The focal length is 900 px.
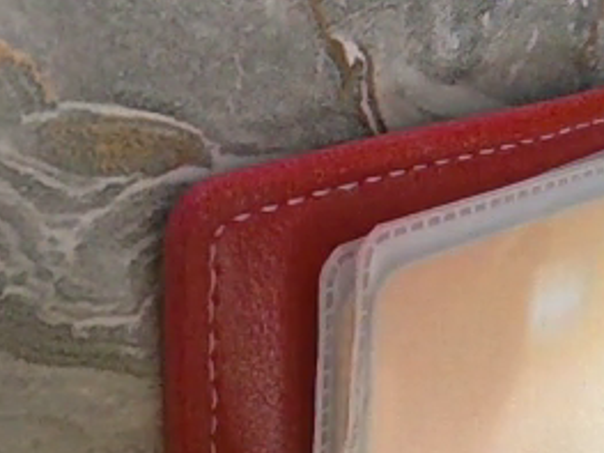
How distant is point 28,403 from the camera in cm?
7.0

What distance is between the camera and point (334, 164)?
0.08m

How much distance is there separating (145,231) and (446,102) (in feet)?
0.12

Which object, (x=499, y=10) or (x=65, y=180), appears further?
(x=499, y=10)

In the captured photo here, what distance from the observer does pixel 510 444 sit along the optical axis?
0.10 metres

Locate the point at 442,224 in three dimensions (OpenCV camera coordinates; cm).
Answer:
(1.3, 0.0, 8.6)

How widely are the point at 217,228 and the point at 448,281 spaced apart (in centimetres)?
2.6

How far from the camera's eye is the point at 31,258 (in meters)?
0.07

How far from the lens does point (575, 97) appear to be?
103 mm

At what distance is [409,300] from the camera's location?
0.09 metres

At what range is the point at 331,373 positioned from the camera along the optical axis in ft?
0.28

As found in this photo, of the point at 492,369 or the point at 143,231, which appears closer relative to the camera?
the point at 143,231

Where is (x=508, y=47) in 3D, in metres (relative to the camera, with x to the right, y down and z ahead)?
(0.022, -0.019, 0.099)

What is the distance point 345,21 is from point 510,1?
0.02 metres

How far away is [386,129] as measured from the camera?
8.9 centimetres
